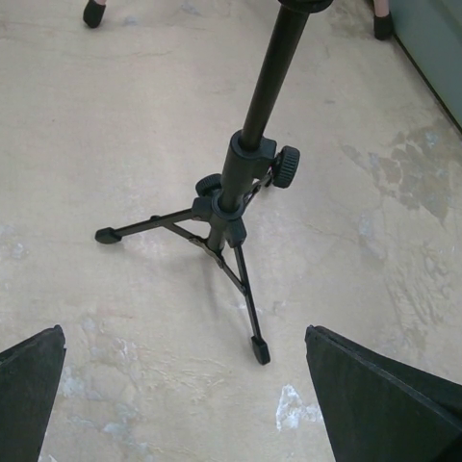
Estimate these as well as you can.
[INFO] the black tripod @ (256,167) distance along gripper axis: 101 mm
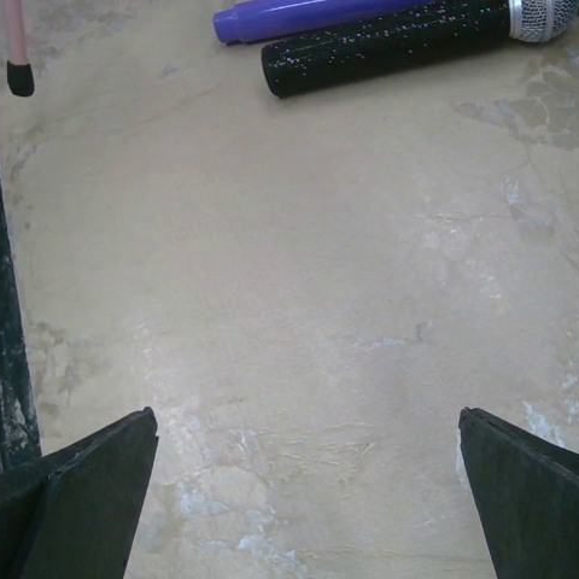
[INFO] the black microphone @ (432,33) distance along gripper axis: 327 mm
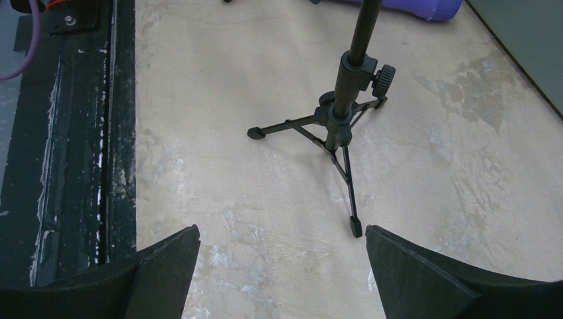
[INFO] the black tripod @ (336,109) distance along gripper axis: 119 mm
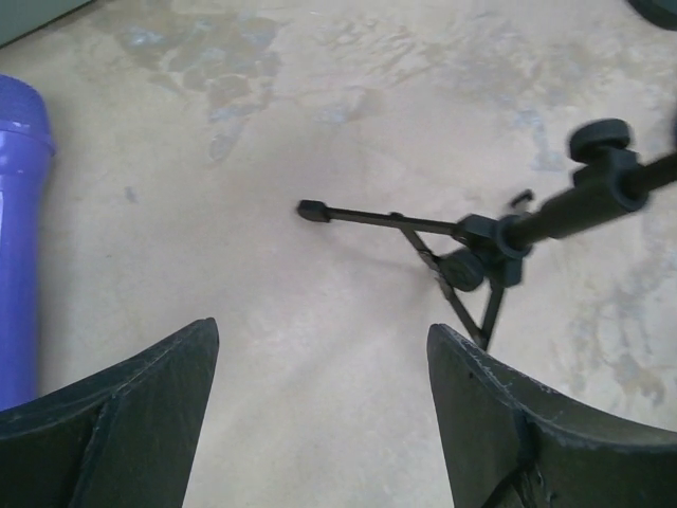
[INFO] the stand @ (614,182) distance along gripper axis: 44 mm
